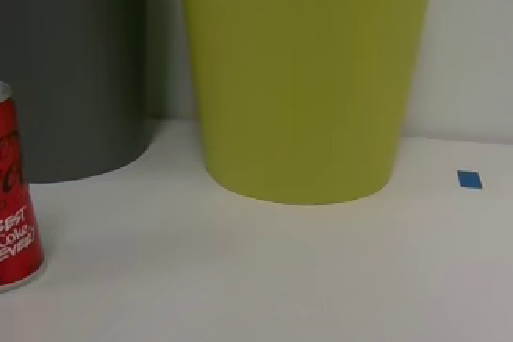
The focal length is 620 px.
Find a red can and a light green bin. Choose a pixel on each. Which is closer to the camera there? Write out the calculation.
Red can: pixel (8, 247), depth ≈ 32.4 cm
Light green bin: pixel (305, 0), depth ≈ 37.5 cm
Compare the depths: 32.4 < 37.5
Closer: red can
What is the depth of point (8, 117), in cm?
30.5
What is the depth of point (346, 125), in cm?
43.2
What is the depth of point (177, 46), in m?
0.550
